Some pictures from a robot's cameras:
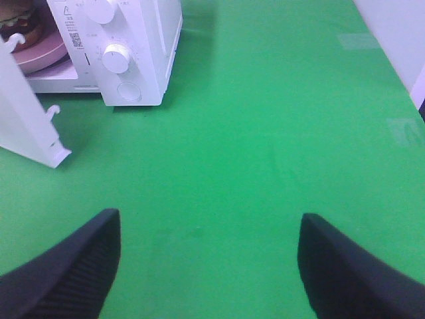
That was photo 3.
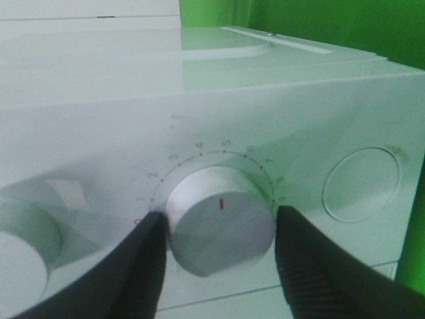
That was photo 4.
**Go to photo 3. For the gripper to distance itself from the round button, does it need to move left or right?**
Right

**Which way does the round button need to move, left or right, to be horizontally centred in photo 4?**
Left

